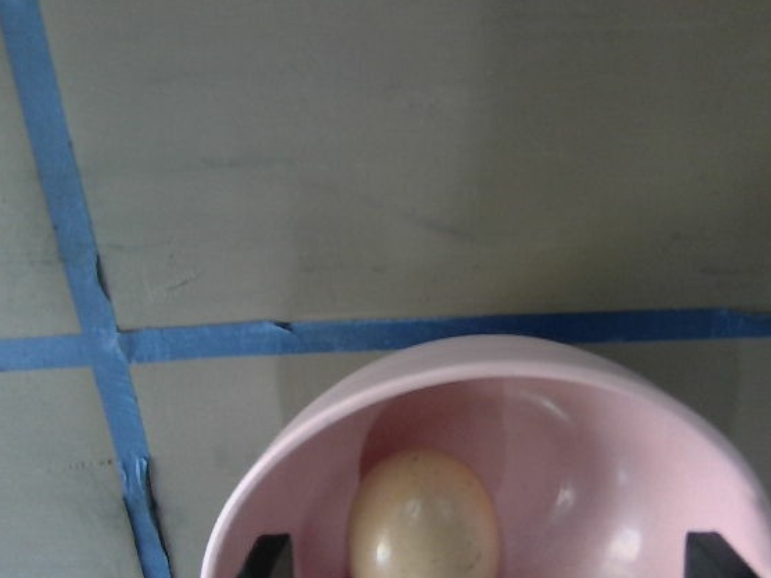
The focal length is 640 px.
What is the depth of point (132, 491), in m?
0.20
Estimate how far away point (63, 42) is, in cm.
14.9
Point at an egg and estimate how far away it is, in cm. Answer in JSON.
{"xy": [423, 524], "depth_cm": 16.9}
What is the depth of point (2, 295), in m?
0.17
